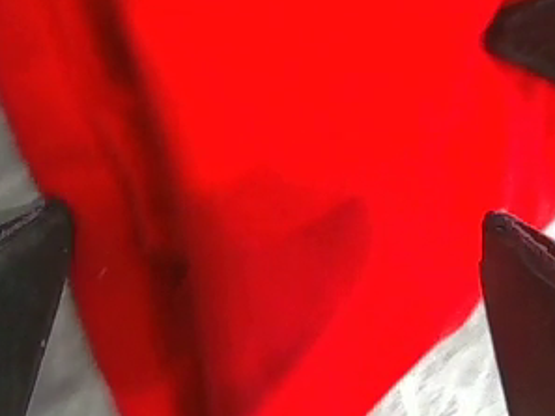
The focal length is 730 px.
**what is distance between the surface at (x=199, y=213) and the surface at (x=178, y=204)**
about 0.5 cm

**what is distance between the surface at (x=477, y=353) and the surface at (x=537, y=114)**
about 10.4 cm

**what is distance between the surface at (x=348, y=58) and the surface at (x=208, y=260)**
about 6.3 cm

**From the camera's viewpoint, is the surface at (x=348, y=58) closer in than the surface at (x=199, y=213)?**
no

